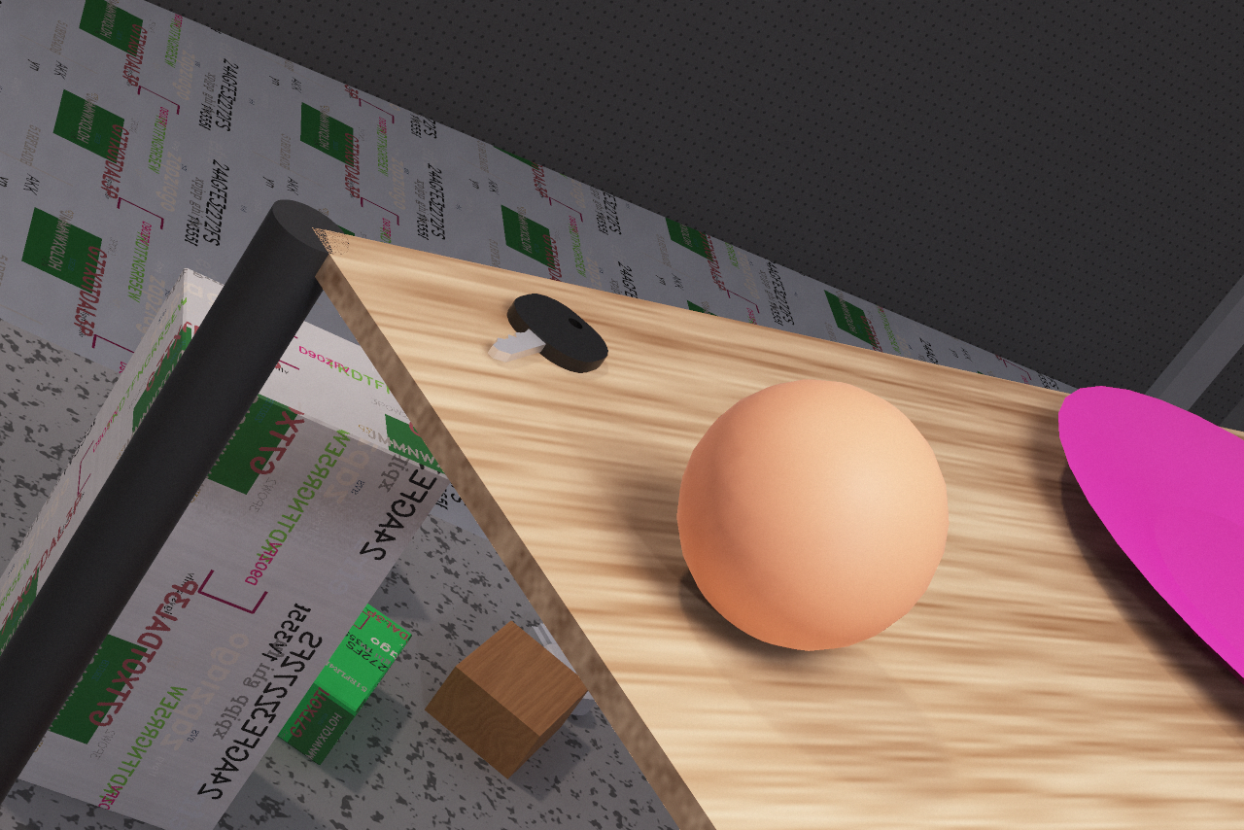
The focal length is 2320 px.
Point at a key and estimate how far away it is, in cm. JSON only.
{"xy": [550, 335], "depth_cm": 55.0}
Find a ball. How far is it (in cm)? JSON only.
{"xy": [812, 514], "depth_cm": 46.0}
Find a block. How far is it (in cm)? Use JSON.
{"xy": [507, 699], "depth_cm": 95.8}
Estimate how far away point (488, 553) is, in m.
1.099
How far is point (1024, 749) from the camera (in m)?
0.526
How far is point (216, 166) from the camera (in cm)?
336.6
